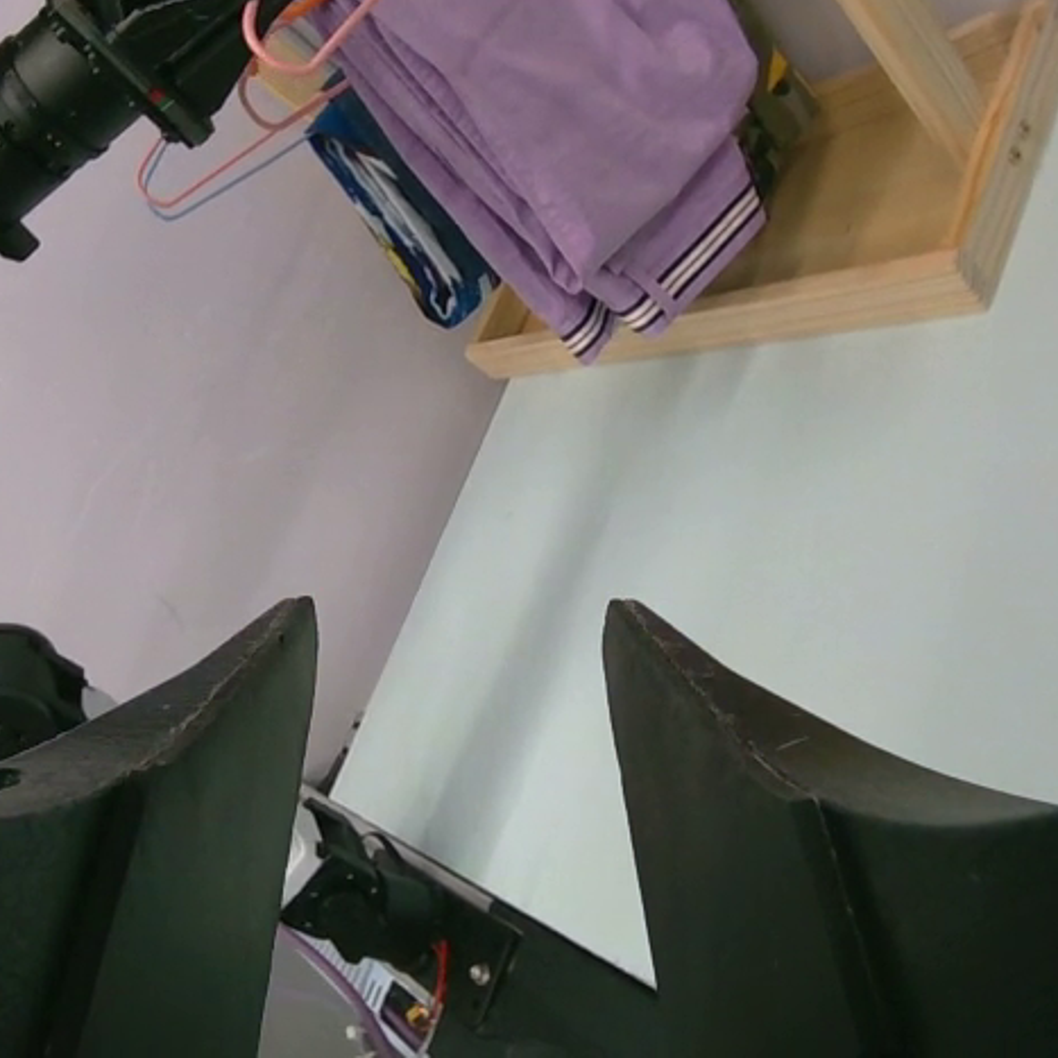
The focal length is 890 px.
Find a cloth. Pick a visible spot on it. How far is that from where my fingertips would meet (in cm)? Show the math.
Where the fingertips would meet: pixel (458, 620), depth ≈ 14.9 cm
Cloth: pixel (438, 263), depth ≈ 79.8 cm
Ahead = object depth - fingertip depth = 79.8 - 14.9 = 64.9 cm
Right of the fingertips ≈ -2.3 cm
Down from the fingertips ≈ -24.7 cm
Straight-line distance = √(ahead² + right² + down²) = √(64.9² + (-2.3)² + (-24.7)²) = 69.5 cm
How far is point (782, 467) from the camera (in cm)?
64.6
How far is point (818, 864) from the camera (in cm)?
6.1
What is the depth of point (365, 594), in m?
1.003
